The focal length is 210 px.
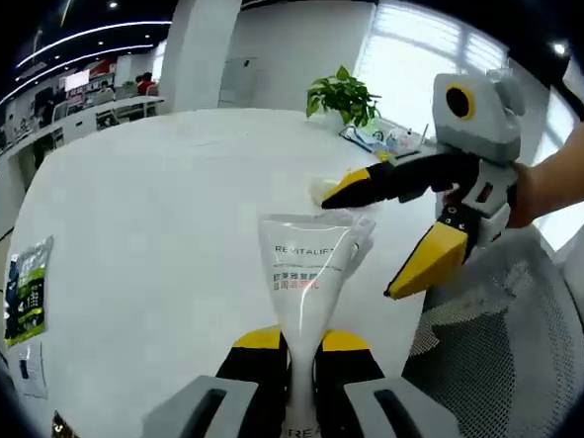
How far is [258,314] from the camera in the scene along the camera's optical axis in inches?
6.75

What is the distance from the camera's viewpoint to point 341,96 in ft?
2.899

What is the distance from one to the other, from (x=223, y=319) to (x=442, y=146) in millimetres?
242

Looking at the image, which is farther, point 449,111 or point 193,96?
point 193,96

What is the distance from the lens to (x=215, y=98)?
2.397 metres

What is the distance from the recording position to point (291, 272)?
0.325 feet

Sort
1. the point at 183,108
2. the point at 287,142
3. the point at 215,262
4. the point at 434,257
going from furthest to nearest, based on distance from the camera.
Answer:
1. the point at 183,108
2. the point at 287,142
3. the point at 215,262
4. the point at 434,257

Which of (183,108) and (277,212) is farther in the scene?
(183,108)

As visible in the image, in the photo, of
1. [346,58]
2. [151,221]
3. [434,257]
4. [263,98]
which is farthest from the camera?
[263,98]

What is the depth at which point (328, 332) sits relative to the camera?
8.8 centimetres

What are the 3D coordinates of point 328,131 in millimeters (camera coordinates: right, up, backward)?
(190, 467, -1025)

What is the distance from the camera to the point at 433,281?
0.288ft

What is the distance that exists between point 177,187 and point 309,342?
1.042ft

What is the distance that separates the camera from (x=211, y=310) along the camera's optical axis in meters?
0.163

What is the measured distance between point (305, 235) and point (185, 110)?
2817 mm

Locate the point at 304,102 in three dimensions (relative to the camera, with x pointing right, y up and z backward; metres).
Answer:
(0.158, 1.534, -2.435)

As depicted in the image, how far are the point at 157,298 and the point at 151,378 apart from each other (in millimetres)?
77

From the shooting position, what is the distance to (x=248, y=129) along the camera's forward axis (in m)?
0.702

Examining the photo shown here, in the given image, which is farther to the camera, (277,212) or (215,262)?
(277,212)

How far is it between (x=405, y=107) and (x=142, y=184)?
2.515 metres

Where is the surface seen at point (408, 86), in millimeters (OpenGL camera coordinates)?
(1298, 1534, -1745)

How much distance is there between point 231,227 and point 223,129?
535 mm

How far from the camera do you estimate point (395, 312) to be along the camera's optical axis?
0.199m
